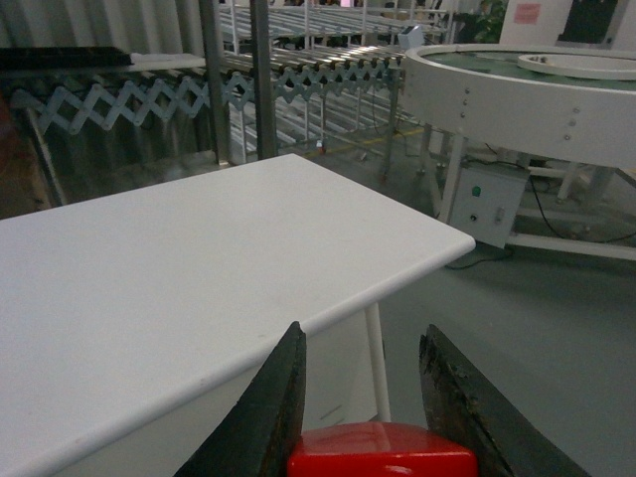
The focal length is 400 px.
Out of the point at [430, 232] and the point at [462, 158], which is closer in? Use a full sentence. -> Between the point at [430, 232] and the point at [462, 158], the one that comes first in depth is the point at [430, 232].
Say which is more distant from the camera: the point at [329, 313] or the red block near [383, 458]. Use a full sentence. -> When the point at [329, 313] and the red block near [383, 458] are compared by camera distance, the farther is the point at [329, 313].
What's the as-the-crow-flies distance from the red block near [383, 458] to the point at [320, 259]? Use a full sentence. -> Going straight from the red block near [383, 458] to the point at [320, 259] covers 19.2in.
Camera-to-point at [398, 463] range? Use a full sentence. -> In this image, the depth of the point at [398, 463] is roughly 2.6in.
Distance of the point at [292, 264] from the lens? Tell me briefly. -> The depth of the point at [292, 264] is 21.4in.
